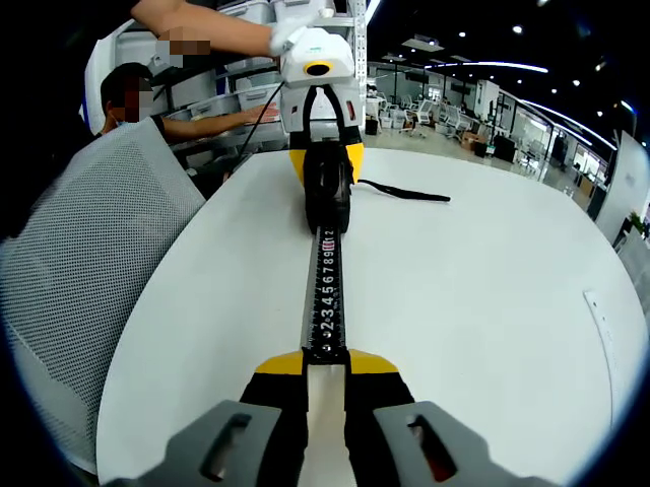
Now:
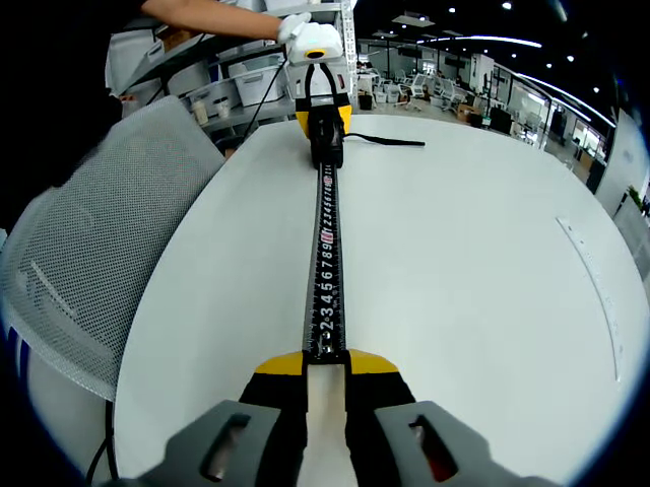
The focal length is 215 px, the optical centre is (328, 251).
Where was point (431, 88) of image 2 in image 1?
[436, 115]
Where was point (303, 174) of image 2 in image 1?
[292, 241]
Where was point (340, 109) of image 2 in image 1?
[349, 147]
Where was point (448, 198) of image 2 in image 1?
[479, 290]
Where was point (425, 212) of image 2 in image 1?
[451, 320]
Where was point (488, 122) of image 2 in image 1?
[491, 150]
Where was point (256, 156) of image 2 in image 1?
[240, 201]
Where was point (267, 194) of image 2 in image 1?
[243, 272]
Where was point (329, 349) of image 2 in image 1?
moved
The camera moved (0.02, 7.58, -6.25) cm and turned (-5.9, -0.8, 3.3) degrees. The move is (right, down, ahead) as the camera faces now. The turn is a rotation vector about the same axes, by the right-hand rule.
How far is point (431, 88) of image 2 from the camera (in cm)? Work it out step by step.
Same point in image 1: (436, 115)
Lens distortion: too large to triangulate
Estimated depth ≈ 340.2 cm
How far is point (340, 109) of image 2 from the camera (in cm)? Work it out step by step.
Same point in image 1: (349, 147)
Lens distortion: too large to triangulate
Estimated depth ≈ 27.4 cm
